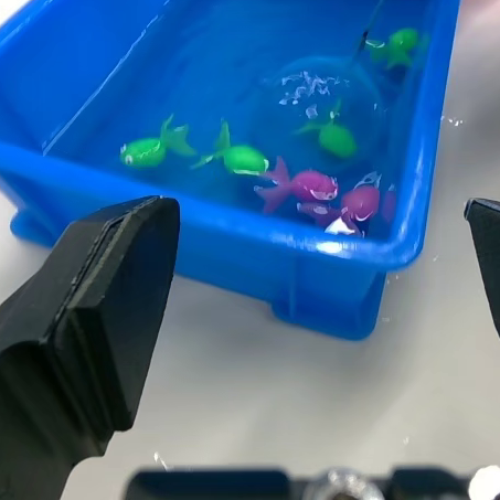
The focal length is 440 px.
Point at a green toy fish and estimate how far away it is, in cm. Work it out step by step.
Position in the image: (142, 152)
Endpoints: (121, 153), (186, 134)
Size in pixels = sqrt((186 - 121)**2 + (153 - 134)**2) = 68 px
Actual size ~ 3.4 cm
Distance = focal length * actual size / size in pixels = 440 * 3.4 / 68 = 22.0 cm
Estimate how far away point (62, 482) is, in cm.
6.2
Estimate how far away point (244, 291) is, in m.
0.191
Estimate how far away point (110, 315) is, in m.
0.060
